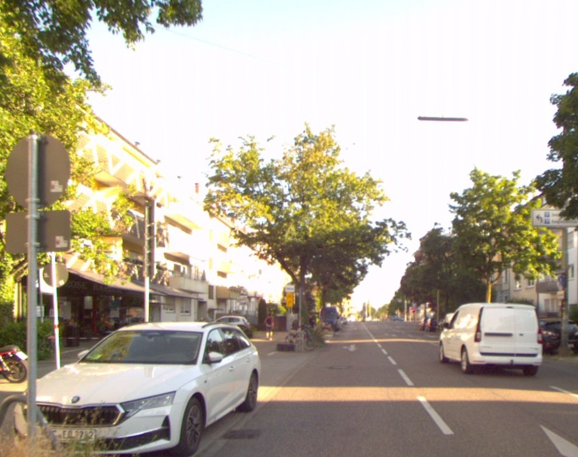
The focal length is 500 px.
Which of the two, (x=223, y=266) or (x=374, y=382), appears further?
(x=223, y=266)

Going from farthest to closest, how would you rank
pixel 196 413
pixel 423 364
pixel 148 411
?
pixel 423 364
pixel 196 413
pixel 148 411

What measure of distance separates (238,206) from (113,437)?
67.6 feet

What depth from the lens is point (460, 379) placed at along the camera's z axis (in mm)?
11251

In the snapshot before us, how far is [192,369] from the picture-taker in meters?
6.03

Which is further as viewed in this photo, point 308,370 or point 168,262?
point 168,262

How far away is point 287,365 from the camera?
53.4 ft

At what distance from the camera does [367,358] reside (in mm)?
17471

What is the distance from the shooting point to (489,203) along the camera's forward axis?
27.8 metres

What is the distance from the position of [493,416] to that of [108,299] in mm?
31713

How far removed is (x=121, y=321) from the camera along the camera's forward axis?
3131 cm

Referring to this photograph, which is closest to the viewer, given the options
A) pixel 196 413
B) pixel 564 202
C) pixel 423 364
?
pixel 196 413

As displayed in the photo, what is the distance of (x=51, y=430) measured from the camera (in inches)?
189

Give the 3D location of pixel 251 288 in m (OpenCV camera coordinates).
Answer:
(-4.64, 8.03, 66.24)

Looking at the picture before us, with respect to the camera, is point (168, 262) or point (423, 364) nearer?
point (423, 364)

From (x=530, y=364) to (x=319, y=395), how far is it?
4720 millimetres

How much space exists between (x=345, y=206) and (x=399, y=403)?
65.8 ft

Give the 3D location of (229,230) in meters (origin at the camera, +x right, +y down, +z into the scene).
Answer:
(-6.26, 0.43, 57.47)

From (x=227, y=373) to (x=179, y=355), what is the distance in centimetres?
76

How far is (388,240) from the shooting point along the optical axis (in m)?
27.8

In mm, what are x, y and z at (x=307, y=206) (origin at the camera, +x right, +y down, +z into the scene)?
(1062, -1000, 25317)

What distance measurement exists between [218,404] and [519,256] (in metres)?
25.3

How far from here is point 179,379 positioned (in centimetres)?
575
